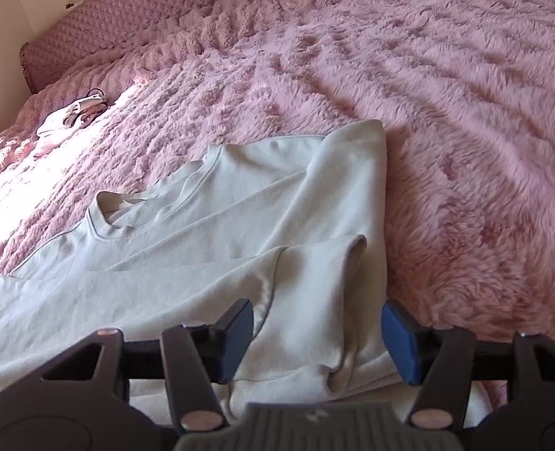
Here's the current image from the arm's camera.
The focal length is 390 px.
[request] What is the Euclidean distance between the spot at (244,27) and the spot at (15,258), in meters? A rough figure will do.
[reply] 1.09 m
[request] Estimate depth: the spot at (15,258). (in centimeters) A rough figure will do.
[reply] Depth: 46 cm.
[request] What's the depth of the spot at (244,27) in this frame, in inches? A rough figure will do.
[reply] The spot at (244,27) sits about 49 in away.
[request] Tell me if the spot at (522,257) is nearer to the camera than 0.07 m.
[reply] No.
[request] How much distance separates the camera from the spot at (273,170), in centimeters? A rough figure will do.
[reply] Depth: 33 cm.
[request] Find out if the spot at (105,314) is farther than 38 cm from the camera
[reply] No.
